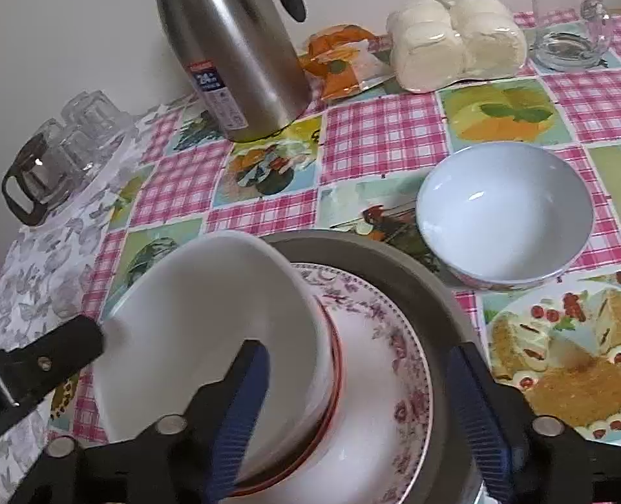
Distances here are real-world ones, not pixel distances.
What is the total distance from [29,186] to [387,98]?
22.94 inches

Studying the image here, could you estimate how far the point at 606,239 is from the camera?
231 millimetres

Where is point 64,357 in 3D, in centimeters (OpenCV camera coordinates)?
(-9.4, 4.0, 12.5)

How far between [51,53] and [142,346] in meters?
0.705

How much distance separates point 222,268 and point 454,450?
13.9 cm

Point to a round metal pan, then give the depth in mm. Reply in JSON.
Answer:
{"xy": [453, 330], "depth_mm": 189}

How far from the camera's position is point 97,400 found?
0.150 m

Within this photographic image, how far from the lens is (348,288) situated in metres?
0.232

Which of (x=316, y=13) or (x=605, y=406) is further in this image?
(x=316, y=13)

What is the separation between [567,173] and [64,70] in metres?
0.803

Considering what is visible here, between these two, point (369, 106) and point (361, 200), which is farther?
point (369, 106)

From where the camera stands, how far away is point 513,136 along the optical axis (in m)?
0.314

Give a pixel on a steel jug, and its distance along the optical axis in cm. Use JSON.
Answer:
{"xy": [231, 47], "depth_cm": 36.6}

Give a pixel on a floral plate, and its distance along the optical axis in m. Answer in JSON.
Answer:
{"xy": [387, 408], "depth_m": 0.198}

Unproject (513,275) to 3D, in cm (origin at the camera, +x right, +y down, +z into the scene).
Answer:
(13.2, 1.6, 23.6)

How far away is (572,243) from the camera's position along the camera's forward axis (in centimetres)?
20.2

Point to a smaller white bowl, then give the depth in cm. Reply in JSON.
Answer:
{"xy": [502, 215], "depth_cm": 25.8}

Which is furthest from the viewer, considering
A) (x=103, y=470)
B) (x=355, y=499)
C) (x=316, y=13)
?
(x=316, y=13)

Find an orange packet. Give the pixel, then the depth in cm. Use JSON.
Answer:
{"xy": [340, 60], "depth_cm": 41.1}

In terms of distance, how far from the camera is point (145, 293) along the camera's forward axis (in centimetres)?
18.3

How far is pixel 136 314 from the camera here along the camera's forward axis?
0.591ft

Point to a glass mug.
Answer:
[567,14]

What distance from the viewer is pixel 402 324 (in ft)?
0.662
